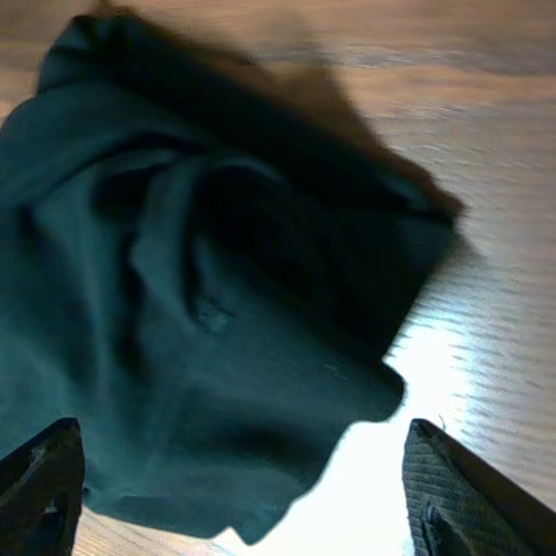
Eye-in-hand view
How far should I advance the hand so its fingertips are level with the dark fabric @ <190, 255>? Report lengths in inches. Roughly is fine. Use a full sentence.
Looking down the gripper's axis, the fingertips are behind the dark fabric @ <190, 255> by 3 inches.

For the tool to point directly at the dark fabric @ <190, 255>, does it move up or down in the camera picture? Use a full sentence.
Seen from the hand camera, aiming at the dark fabric @ <190, 255> calls for a shift up.

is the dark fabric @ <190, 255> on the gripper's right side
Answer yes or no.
No

